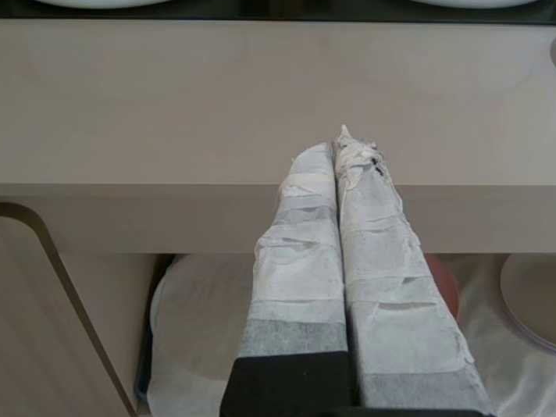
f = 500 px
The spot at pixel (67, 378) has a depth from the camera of 62.9 cm.
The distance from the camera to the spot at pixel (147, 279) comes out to 79.7 cm.
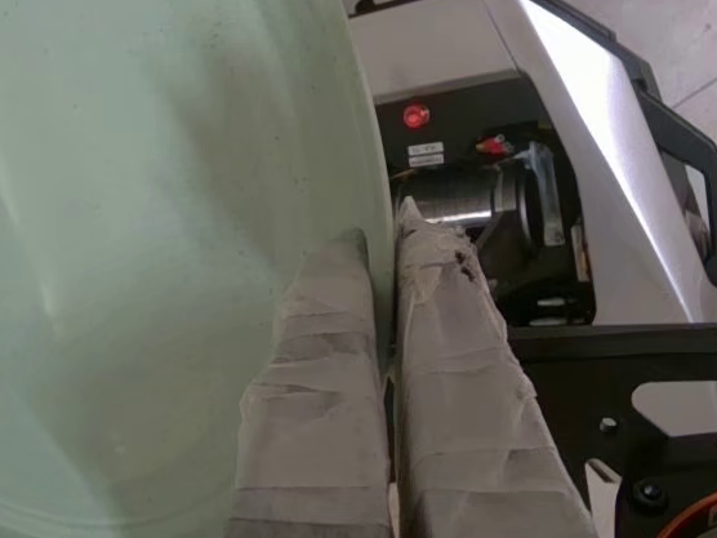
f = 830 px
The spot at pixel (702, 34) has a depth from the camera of 103.6 cm.
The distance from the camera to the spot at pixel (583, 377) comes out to 27.3 cm.
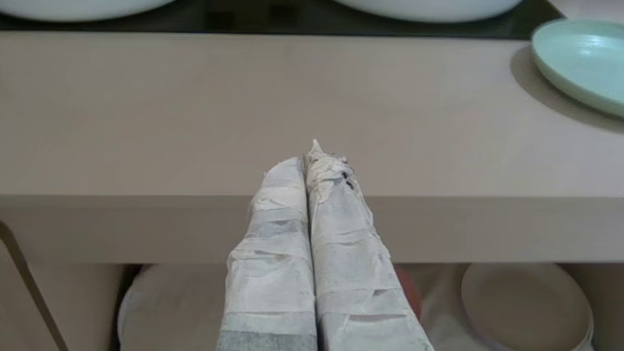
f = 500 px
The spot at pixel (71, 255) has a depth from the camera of 41.5 cm.
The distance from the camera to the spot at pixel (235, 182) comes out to 40.2 cm.
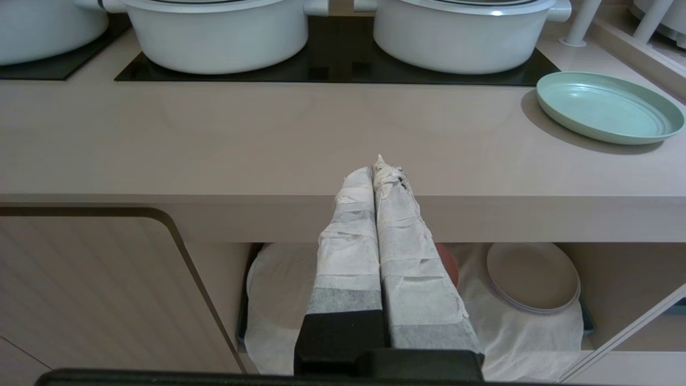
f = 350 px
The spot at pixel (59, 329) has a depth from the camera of 60.3 cm.
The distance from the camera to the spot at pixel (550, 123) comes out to 51.1 cm.
